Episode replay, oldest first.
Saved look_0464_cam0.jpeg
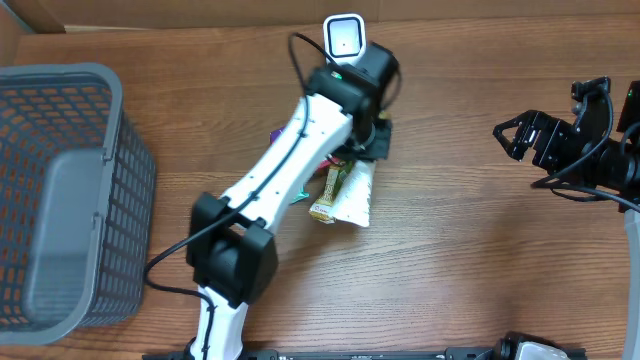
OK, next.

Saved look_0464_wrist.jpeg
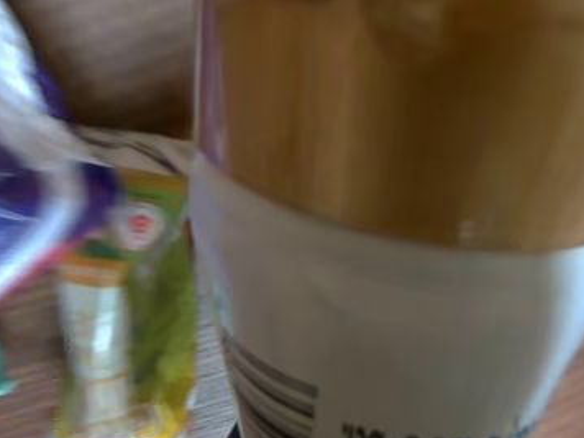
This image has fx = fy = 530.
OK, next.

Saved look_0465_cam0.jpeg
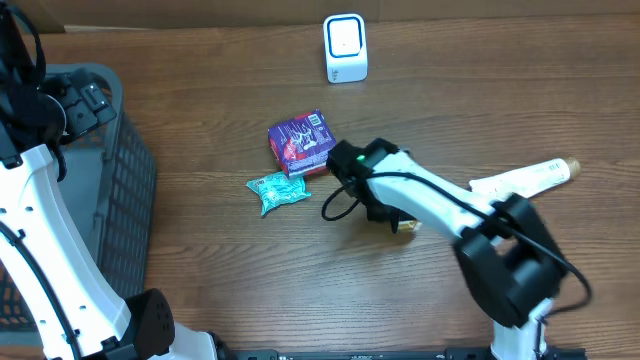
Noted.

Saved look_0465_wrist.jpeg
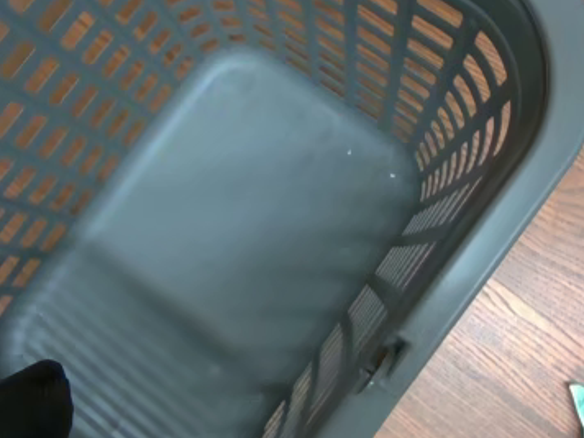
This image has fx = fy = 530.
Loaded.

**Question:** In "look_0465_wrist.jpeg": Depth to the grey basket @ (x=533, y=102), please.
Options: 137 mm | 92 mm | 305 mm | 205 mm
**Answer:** 205 mm

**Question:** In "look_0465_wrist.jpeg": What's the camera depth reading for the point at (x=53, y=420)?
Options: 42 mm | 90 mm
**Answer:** 90 mm

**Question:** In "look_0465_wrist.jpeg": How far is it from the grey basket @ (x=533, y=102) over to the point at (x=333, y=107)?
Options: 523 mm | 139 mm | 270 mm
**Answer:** 270 mm

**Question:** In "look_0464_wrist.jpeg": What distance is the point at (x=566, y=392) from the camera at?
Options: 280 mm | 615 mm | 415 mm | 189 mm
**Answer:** 280 mm

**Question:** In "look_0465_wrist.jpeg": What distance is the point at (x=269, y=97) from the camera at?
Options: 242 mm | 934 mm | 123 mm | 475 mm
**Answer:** 475 mm

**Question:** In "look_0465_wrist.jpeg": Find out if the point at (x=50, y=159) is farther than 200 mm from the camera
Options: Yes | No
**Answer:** Yes

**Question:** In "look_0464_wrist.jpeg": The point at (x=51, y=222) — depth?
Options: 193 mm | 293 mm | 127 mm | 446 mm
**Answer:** 127 mm

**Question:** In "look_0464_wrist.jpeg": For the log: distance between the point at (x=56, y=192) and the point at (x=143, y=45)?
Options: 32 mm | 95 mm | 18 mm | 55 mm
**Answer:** 95 mm

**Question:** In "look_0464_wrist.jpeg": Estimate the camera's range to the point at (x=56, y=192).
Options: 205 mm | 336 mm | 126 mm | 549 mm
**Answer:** 126 mm

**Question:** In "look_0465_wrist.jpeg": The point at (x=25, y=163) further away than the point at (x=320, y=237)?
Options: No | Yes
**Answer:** No

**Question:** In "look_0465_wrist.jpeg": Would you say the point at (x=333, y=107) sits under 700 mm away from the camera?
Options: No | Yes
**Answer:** Yes

